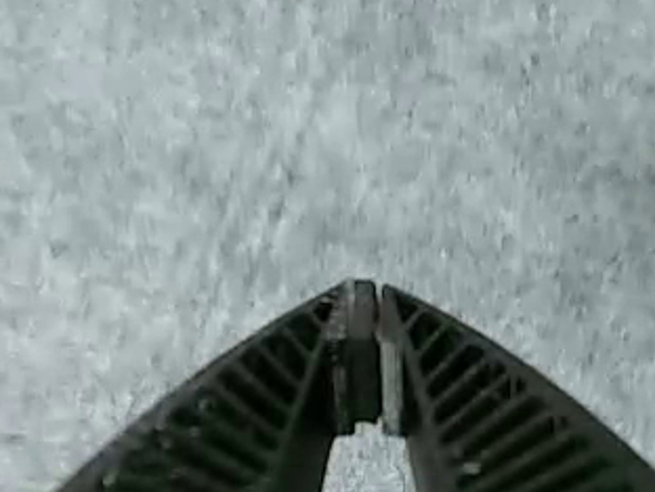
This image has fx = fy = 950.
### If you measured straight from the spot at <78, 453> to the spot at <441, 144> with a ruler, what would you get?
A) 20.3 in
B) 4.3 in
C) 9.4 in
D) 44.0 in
B

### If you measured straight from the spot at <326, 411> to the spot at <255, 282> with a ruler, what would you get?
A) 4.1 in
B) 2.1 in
A

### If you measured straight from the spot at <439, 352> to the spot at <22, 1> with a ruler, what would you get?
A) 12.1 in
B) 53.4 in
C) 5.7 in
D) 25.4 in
C

